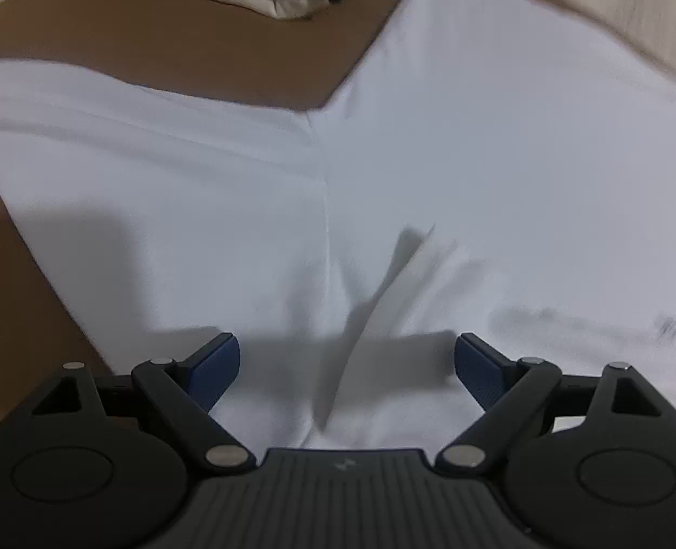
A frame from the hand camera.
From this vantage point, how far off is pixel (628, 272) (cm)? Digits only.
22.6

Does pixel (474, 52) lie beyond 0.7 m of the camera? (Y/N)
N.

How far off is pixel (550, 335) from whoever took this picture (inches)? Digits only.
7.7

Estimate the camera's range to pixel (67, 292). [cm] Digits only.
16.2

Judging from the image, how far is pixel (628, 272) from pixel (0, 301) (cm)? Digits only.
37.9

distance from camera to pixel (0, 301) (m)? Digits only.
0.151

